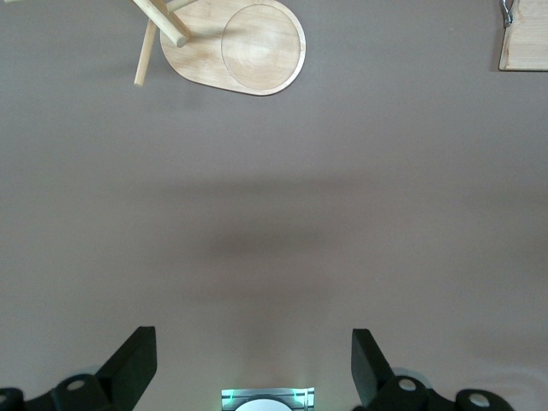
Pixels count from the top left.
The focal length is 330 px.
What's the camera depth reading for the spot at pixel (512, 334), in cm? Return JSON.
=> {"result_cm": 67.2}
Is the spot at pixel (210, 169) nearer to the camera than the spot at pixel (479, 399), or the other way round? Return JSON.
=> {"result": "spot at pixel (479, 399)"}
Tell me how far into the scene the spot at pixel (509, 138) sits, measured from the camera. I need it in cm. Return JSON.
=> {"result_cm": 55.8}
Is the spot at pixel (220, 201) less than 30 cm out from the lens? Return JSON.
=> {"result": false}
